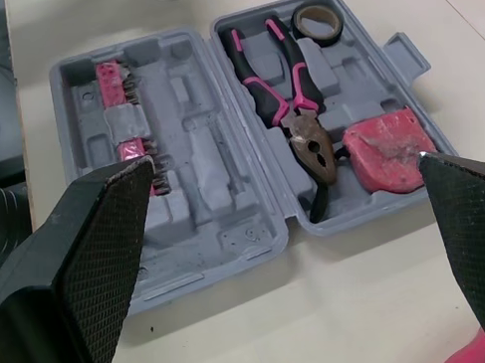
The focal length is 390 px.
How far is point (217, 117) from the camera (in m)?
0.288
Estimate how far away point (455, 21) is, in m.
0.360
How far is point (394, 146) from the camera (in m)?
0.263
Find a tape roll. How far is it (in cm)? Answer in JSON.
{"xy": [323, 14], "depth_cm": 34.5}
